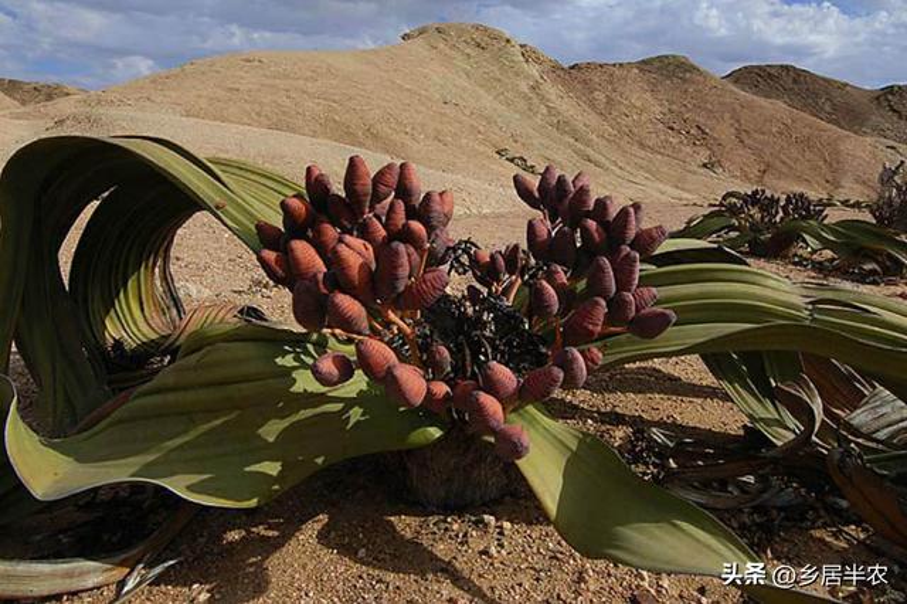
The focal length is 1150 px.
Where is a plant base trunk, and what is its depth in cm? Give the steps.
Location: (458, 472)
Opposite edges: (401, 470), (520, 477)
Apparent size = √((520 − 401)² + (477 − 470)²) = 119 px
Physical size ≈ 13.9 cm
Depth = focal length × physical size ÷ apparent size = 1150 × 13.9 ÷ 119 = 134.3 cm
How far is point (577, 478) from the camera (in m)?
1.171
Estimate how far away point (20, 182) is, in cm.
137.7
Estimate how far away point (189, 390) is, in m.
1.228
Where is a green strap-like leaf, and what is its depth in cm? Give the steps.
Location: (618, 505)
Opposite edges: (510, 420), (720, 570)
Apparent size = √((720 − 510)² + (570 − 420)²) = 258 px
Physical size ≈ 25.3 cm
Depth = focal length × physical size ÷ apparent size = 1150 × 25.3 ÷ 258 = 112.8 cm
